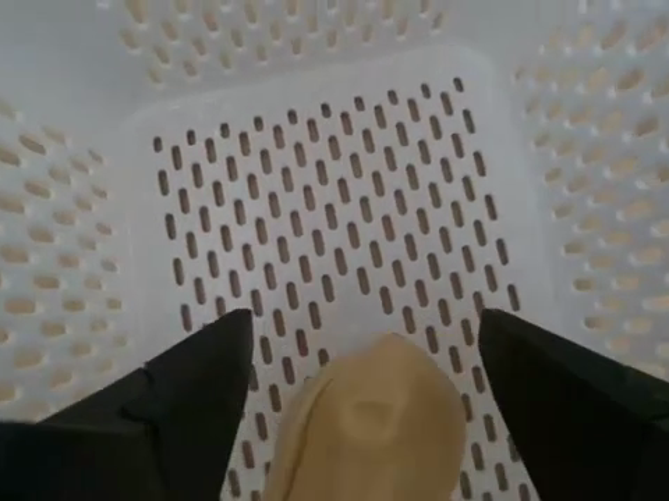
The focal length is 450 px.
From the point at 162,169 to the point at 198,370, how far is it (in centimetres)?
8.8

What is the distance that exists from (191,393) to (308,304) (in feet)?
0.228

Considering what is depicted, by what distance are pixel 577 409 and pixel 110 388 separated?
0.073 metres

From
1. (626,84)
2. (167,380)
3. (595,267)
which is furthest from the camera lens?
(595,267)

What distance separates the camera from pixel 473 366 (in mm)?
136

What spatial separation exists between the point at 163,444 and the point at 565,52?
14.0 centimetres

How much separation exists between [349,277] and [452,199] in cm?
4.1

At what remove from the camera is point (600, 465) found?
0.068 meters

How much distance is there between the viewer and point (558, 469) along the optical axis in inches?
3.07

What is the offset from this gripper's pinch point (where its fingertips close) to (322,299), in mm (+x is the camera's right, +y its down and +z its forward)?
(-13, -5, 28)

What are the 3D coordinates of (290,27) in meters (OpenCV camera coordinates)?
(-0.012, -0.063, 0.128)

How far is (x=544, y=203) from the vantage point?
141mm

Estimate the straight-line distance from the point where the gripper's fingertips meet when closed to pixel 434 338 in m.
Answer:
0.035

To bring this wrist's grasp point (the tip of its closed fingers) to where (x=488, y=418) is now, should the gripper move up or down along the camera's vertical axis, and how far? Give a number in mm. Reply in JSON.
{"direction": "down", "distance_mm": 30}

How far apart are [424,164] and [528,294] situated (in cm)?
5.1

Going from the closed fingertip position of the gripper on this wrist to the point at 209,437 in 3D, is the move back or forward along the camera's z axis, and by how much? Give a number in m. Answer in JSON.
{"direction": "back", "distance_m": 0.031}

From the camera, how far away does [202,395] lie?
7.5 cm

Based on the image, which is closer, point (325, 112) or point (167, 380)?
point (167, 380)

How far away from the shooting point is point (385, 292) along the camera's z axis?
0.455ft

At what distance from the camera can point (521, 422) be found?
0.292ft

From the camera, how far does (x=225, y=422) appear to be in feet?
0.285

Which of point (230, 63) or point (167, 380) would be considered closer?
point (167, 380)

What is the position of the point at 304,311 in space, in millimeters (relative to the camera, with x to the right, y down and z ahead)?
(-9, 18, 137)

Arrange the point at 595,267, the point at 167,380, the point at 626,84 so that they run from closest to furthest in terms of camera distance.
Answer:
the point at 167,380
the point at 626,84
the point at 595,267

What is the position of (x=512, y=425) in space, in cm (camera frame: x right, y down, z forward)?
(3.7, 3.6, 9.3)

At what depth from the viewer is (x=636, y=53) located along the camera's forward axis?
110 mm

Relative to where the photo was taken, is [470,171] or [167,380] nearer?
[167,380]
